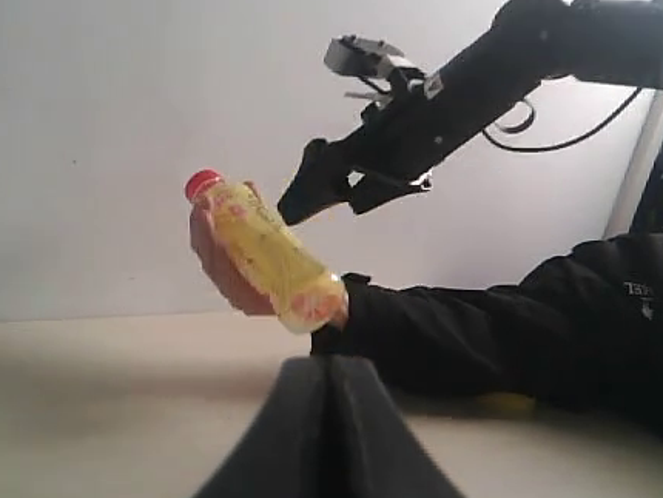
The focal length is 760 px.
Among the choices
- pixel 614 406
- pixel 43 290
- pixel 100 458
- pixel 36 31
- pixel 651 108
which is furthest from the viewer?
pixel 651 108

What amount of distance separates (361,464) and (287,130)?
2.632 ft

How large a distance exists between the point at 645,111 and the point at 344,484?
1.347 meters

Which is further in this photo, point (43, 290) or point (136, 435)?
point (43, 290)

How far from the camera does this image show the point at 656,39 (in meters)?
0.481

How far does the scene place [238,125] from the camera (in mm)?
826

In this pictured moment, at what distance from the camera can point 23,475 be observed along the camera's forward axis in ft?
1.709

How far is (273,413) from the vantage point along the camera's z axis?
3.82 inches

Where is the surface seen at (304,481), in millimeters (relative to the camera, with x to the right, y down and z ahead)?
(-3, 25, 83)

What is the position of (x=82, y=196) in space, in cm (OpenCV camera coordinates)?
(-24.6, -5.2, 74.7)

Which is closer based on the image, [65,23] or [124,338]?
[65,23]

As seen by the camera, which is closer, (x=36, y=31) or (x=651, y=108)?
(x=36, y=31)

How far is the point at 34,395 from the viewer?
62.2 cm

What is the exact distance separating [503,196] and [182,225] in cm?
53.6

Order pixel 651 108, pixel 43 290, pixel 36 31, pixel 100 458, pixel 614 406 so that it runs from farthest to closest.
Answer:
pixel 651 108 > pixel 614 406 > pixel 43 290 > pixel 36 31 > pixel 100 458

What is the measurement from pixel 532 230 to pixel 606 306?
0.462 metres

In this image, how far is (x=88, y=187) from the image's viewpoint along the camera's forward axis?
747mm

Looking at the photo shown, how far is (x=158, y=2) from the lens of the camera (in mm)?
718

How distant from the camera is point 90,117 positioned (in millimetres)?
722

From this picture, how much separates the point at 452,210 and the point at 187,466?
2.068 ft

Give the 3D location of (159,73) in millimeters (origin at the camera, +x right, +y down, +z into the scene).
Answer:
(-171, -175, 747)

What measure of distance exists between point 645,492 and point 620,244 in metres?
0.261

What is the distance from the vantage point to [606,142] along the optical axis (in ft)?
4.126
